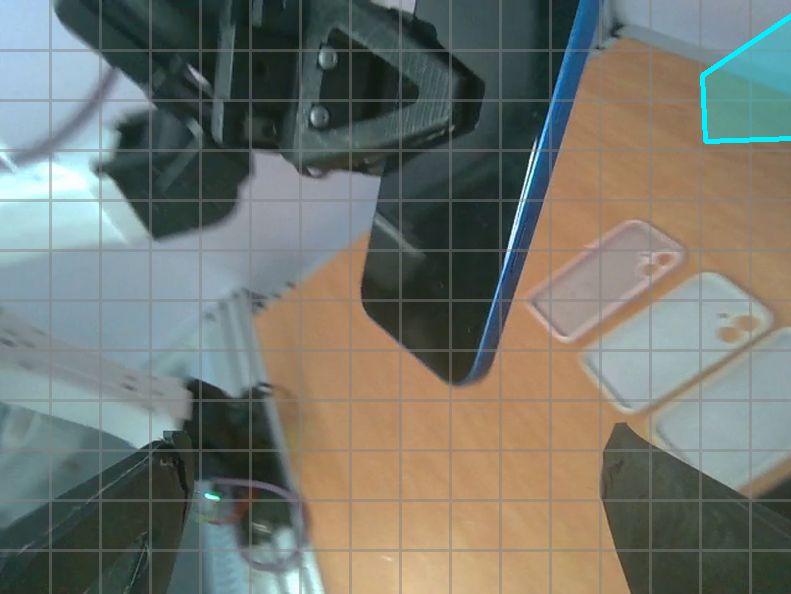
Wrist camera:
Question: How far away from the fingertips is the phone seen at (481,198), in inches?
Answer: 3.3 inches

